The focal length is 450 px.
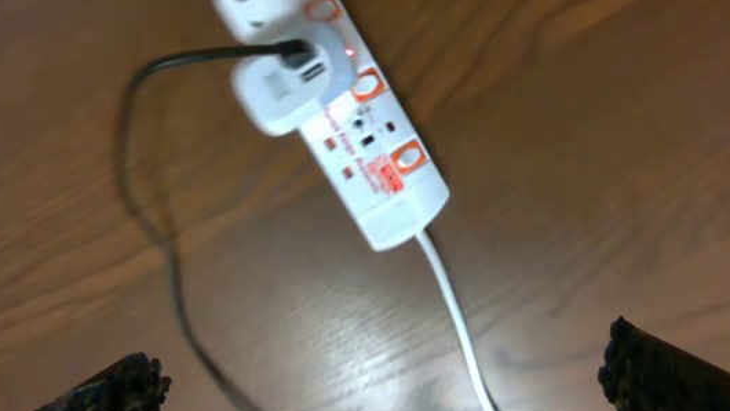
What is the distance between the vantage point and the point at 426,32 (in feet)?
0.998

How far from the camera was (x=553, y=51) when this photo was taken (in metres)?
0.303

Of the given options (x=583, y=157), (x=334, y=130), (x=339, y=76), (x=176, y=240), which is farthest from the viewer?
(x=176, y=240)

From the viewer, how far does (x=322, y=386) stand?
356 millimetres

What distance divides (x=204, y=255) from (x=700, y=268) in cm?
36.9

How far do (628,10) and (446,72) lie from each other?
0.411ft

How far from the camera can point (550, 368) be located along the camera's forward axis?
34.5 cm

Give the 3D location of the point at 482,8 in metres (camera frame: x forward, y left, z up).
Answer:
(0.300, -0.079, 0.131)

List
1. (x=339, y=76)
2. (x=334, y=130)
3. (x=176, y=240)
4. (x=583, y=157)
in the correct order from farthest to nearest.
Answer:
(x=176, y=240) → (x=583, y=157) → (x=334, y=130) → (x=339, y=76)

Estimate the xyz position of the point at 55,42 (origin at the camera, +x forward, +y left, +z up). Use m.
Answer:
(0.315, 0.219, 0.116)

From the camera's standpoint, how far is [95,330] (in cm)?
35.5

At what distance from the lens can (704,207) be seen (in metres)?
0.318

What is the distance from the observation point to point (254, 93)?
0.259 meters

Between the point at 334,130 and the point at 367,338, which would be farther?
the point at 367,338

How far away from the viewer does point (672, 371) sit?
2.95 inches

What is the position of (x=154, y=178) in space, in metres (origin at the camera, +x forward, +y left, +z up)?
(0.330, 0.156, 0.020)

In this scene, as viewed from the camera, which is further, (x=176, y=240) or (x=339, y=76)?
(x=176, y=240)

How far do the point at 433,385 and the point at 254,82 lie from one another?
262 mm

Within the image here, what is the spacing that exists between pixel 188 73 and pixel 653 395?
322 millimetres

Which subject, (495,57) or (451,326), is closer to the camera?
(495,57)

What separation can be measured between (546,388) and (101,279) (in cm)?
36.0

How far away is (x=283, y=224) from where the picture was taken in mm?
333
